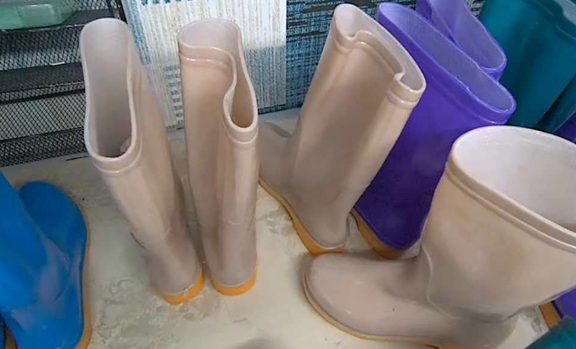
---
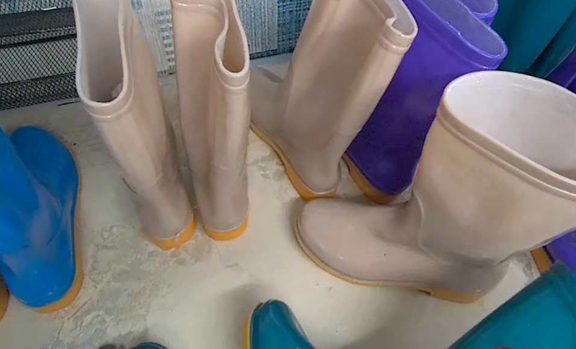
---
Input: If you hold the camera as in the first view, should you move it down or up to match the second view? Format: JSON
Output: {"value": "down"}
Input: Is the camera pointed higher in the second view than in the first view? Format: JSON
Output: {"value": "no"}
